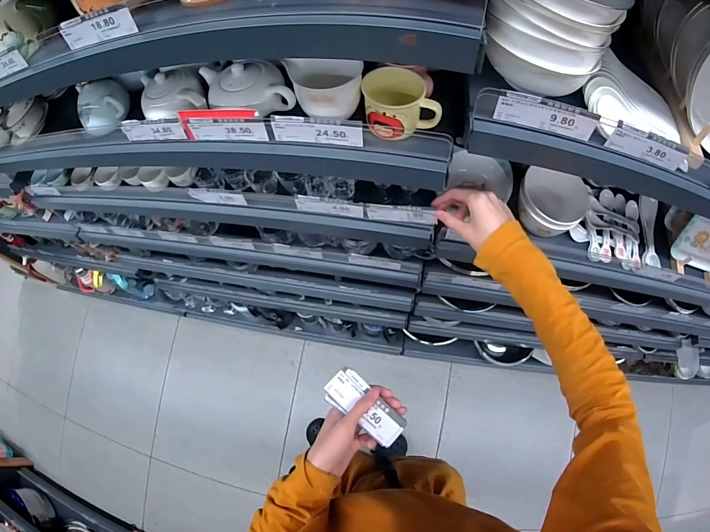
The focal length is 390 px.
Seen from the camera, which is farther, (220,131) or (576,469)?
(220,131)

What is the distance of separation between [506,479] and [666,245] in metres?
1.118

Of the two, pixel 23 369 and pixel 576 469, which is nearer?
pixel 576 469

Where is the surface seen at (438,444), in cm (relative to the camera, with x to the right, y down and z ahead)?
(33.6, 69.9, 138.1)

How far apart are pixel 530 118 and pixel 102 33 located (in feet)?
1.362

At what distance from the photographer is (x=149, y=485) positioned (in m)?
1.374

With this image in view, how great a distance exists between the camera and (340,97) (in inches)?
14.33

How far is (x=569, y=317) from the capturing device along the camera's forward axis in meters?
0.383

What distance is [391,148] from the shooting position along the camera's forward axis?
41.0 cm

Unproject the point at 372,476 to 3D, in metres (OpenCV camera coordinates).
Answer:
(0.031, 0.334, 0.549)

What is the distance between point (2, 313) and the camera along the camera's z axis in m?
1.701

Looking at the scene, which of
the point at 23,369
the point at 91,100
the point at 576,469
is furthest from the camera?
the point at 23,369

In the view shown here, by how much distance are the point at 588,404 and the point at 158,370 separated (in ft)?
5.498

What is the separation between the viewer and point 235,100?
404 millimetres

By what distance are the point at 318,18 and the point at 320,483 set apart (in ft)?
1.513

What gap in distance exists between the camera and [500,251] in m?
0.436

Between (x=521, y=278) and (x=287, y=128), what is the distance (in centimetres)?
31.4

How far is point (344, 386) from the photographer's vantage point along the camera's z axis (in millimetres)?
441

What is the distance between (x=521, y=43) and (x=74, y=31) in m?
0.422

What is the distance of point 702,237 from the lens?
0.497m

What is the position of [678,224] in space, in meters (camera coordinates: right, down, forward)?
(0.627, -0.092, 0.545)

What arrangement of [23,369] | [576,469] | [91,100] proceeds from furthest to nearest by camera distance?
[23,369]
[91,100]
[576,469]
